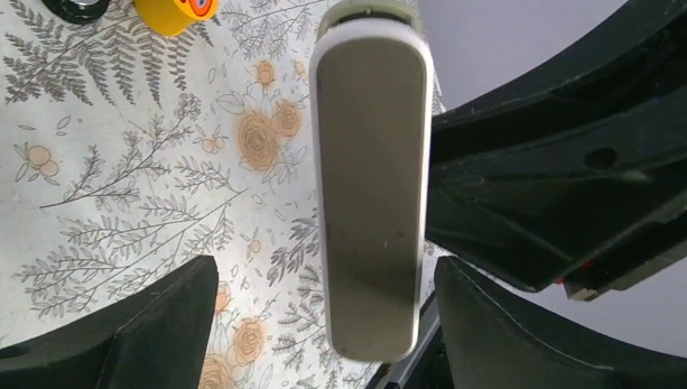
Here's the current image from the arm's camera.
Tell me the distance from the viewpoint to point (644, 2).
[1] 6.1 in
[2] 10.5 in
1
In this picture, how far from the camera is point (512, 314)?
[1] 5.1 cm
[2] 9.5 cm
2
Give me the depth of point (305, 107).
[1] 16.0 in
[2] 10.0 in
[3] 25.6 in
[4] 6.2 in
1
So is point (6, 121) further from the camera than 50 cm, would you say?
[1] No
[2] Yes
1
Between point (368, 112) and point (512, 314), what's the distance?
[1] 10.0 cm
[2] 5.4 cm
2
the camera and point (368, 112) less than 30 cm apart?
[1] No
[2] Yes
2
